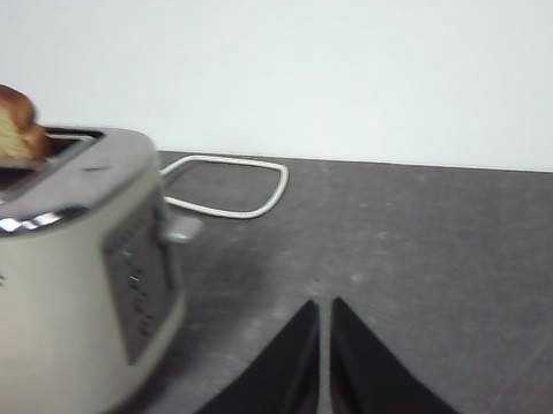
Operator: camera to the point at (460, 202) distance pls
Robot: 63.7 cm.
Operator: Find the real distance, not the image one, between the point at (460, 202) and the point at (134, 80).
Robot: 50.4 cm.
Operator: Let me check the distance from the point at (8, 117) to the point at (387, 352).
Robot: 36.7 cm.
